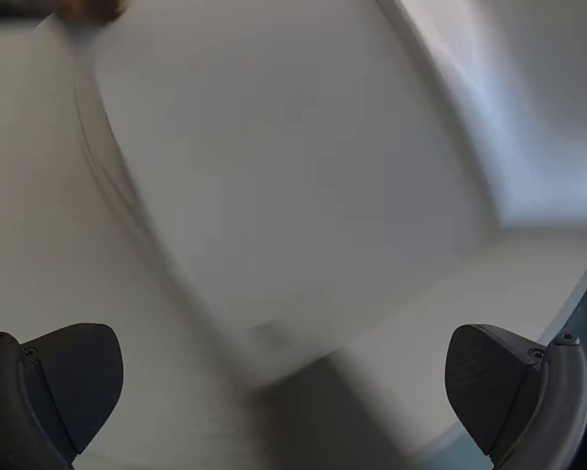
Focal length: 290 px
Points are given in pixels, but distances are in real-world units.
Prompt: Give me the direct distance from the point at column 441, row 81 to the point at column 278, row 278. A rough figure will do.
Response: 1.5m.

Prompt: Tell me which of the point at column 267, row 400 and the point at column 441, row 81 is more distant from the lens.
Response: The point at column 441, row 81.

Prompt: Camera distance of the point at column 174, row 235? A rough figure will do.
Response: 1.4m.

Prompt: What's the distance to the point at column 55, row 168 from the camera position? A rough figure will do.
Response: 0.7m.

